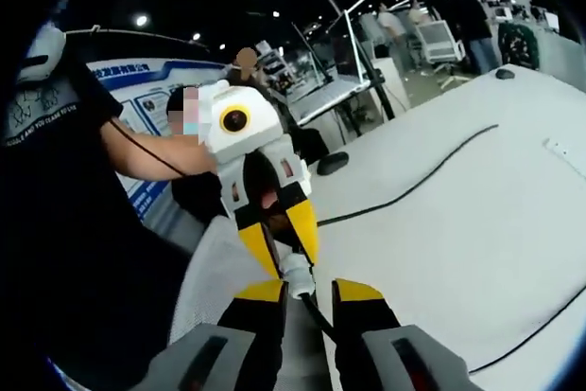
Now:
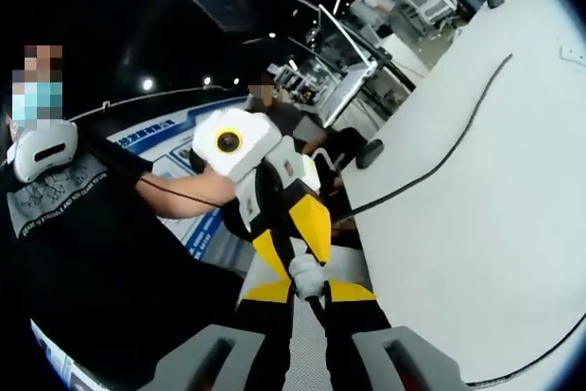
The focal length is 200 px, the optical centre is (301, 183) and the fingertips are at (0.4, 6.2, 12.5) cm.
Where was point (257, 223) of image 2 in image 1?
[244, 213]
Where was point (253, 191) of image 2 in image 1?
[241, 178]
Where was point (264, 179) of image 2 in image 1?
[253, 169]
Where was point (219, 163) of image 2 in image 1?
[215, 138]
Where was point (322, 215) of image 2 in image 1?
[314, 222]
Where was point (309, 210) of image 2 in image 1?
[308, 216]
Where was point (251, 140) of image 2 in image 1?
[257, 127]
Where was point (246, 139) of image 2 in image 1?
[252, 124]
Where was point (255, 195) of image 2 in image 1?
[243, 183]
